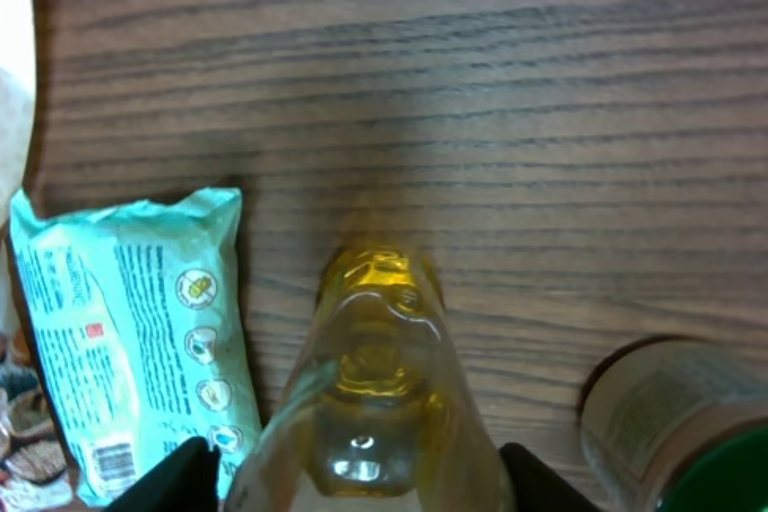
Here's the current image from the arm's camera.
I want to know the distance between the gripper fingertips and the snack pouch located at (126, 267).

It measures 109 mm.

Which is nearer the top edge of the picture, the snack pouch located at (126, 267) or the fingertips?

The snack pouch located at (126, 267) is nearer the top of the picture than the fingertips.

